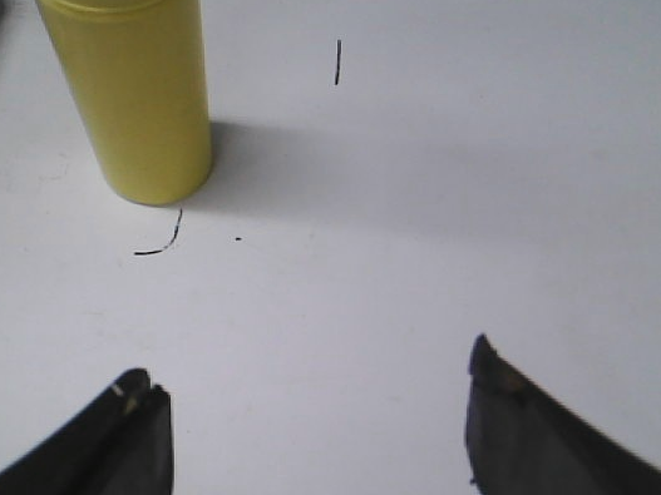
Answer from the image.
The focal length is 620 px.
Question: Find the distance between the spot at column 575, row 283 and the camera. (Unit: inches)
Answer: 13.8 in

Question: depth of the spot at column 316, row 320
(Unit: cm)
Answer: 32.5 cm

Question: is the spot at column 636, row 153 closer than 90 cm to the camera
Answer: yes

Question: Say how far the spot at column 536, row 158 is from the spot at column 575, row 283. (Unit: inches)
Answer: 3.3 in

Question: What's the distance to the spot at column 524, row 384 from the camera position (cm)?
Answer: 10.1 cm

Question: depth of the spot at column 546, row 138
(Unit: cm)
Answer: 39.5 cm

